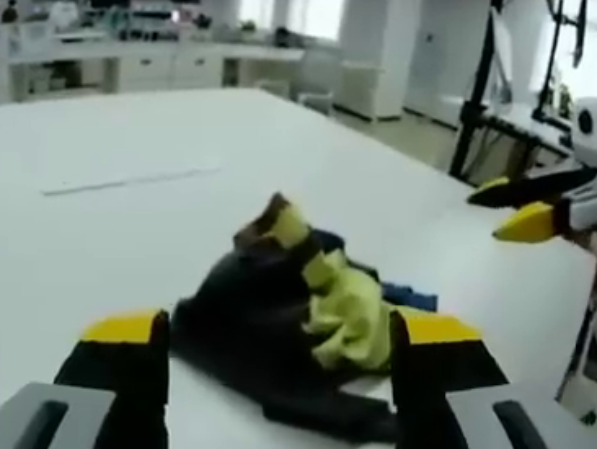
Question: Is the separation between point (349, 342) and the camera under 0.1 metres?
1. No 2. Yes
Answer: 1.

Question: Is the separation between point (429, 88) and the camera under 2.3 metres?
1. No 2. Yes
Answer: 1.

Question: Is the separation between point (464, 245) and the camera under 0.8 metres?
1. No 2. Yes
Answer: 2.

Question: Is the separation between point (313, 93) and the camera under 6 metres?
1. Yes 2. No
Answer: 1.

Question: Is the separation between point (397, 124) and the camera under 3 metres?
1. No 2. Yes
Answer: 1.

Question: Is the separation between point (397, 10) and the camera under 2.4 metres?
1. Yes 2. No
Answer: 2.

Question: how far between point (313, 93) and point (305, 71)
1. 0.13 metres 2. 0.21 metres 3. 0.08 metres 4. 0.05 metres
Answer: 2.

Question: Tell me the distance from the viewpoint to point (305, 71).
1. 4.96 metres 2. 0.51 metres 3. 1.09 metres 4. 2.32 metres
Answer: 4.

